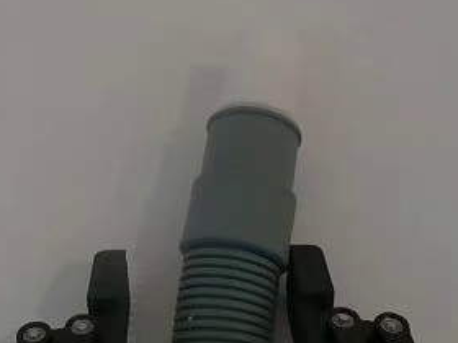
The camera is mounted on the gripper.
Measured across, the smooth grey cuff @ <251, 157> comes to 25 mm.
